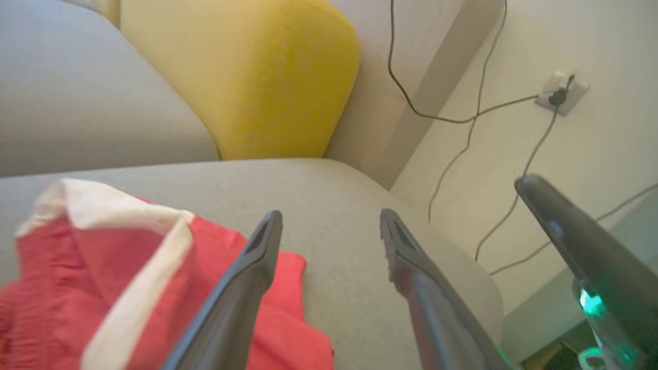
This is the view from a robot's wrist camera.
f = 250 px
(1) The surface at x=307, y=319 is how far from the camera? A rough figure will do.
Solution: About 25 centimeters.
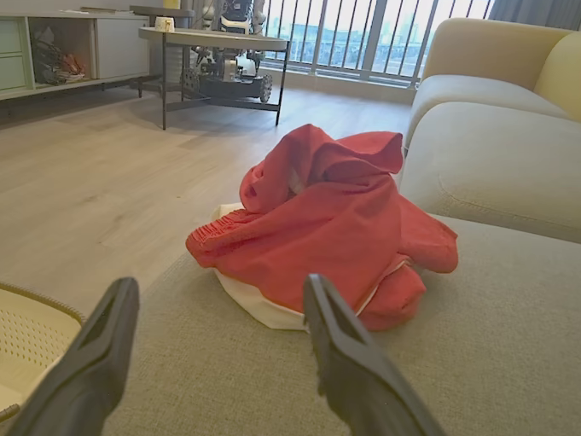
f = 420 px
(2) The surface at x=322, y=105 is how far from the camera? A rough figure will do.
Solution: About 329 centimeters.
